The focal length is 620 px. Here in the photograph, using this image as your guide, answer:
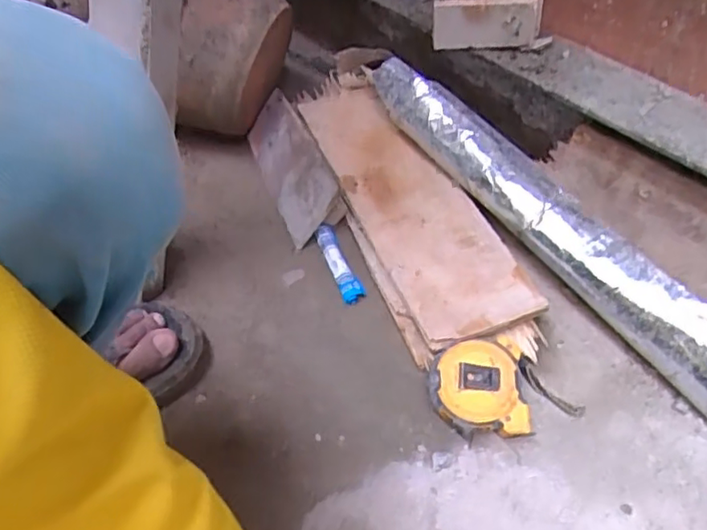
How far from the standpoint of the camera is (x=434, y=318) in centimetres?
56.9

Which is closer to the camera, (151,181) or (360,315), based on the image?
(151,181)

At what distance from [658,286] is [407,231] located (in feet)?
0.773

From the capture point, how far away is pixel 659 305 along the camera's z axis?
0.541m

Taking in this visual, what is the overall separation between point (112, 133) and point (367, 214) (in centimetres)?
45.2

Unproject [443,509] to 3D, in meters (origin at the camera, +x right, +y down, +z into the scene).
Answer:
(0.071, 0.195, 0.496)

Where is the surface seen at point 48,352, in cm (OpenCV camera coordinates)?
(-9.5, 2.7, 19.1)

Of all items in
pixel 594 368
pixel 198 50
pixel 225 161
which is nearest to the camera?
pixel 594 368

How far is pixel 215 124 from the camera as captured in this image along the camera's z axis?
72.8 centimetres

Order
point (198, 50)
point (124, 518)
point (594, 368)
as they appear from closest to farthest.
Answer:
point (124, 518)
point (594, 368)
point (198, 50)

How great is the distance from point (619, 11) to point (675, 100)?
114 mm

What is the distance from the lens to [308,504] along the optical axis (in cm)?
49.1

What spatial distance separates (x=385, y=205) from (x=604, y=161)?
0.727ft

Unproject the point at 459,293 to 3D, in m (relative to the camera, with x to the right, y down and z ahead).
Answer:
(0.100, 0.027, 0.585)

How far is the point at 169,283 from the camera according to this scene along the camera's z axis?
0.638 meters

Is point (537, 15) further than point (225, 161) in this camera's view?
No

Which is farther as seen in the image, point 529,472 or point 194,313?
point 194,313

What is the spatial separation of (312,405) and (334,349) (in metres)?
0.062

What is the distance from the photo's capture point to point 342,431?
536 mm

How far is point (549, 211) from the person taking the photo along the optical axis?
0.593 metres

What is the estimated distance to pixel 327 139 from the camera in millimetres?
729

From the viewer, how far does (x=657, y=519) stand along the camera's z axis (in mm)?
493

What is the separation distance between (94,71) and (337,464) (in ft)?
1.296
